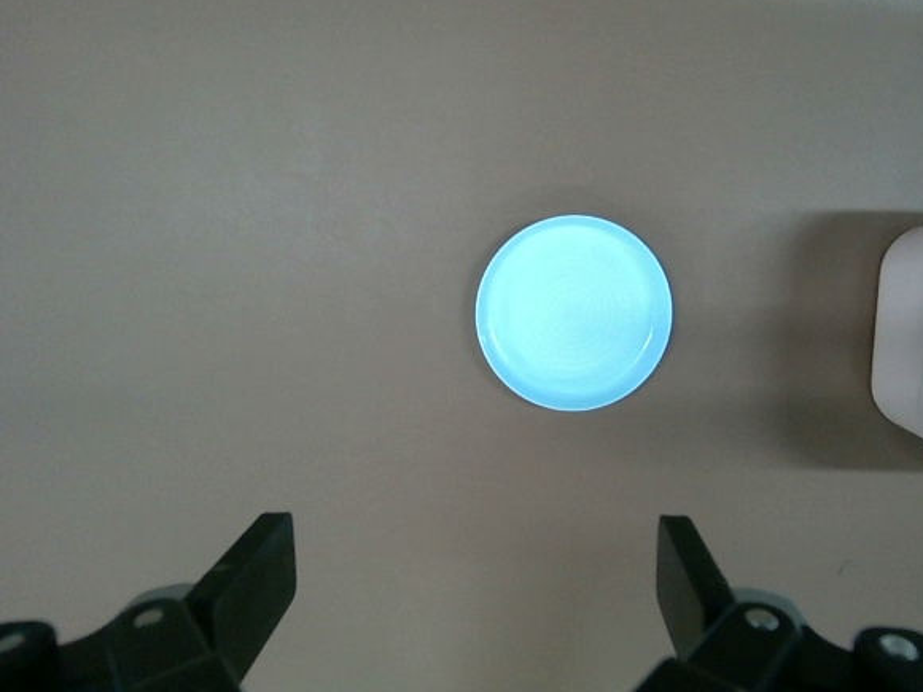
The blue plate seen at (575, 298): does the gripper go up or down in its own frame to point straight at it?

The gripper should go up.

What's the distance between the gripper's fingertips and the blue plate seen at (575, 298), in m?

Looks like 0.446 m.

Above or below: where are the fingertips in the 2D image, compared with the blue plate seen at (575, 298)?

The fingertips appear below the blue plate seen at (575, 298) in the 2D image.

